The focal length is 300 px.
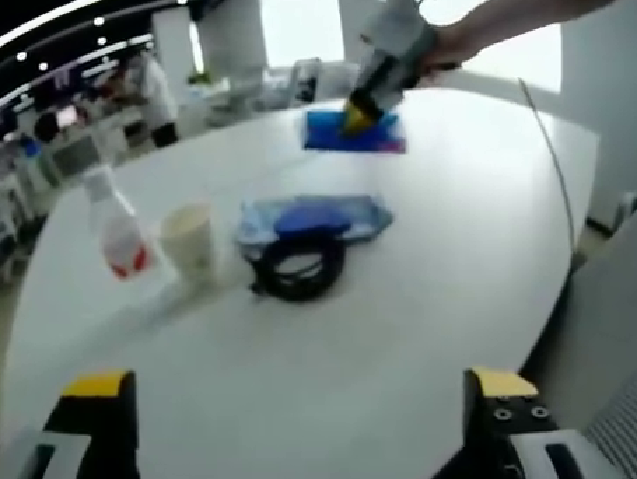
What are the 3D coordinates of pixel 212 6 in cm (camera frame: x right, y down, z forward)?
(-196.5, -462.9, 423.3)

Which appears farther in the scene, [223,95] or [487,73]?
[223,95]

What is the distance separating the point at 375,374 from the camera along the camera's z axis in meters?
0.233

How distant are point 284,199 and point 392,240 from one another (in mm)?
180

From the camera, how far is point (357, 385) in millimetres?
226

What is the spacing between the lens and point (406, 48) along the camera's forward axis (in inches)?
10.38

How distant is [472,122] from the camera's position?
0.915 meters

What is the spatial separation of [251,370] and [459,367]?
0.617 feet

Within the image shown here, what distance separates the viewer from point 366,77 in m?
0.333

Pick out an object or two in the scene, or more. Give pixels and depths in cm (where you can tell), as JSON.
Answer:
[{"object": "thin cord", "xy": [550, 158]}, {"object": "red label", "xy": [118, 223], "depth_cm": 24.1}, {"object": "paper cup", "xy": [191, 240], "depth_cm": 29.6}, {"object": "round white table", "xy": [396, 369], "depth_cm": 23.5}, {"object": "coiled black cable", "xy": [298, 268]}]

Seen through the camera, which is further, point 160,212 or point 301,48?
point 301,48

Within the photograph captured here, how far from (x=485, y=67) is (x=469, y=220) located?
2306 mm

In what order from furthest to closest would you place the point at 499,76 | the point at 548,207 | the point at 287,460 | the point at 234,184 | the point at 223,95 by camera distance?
the point at 223,95 > the point at 499,76 > the point at 234,184 > the point at 548,207 > the point at 287,460

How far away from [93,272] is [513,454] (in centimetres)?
53.0

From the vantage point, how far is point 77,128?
152.5 cm

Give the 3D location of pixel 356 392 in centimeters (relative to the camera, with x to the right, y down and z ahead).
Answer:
(3.3, 12.5, 22.0)

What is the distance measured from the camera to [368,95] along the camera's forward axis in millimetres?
330

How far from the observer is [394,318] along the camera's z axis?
0.282 meters
